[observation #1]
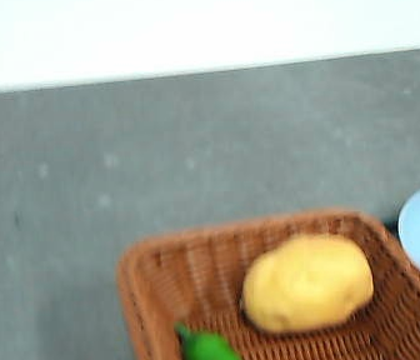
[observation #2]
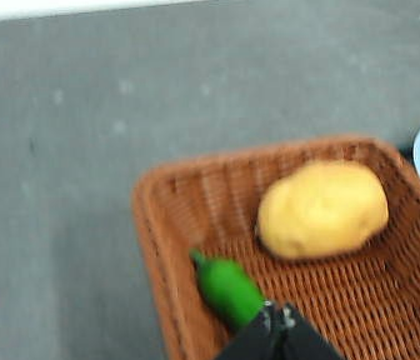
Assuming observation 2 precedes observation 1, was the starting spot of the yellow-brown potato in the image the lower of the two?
No
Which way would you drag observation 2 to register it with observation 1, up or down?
Down
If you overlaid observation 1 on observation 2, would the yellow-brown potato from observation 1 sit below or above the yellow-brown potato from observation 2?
Below
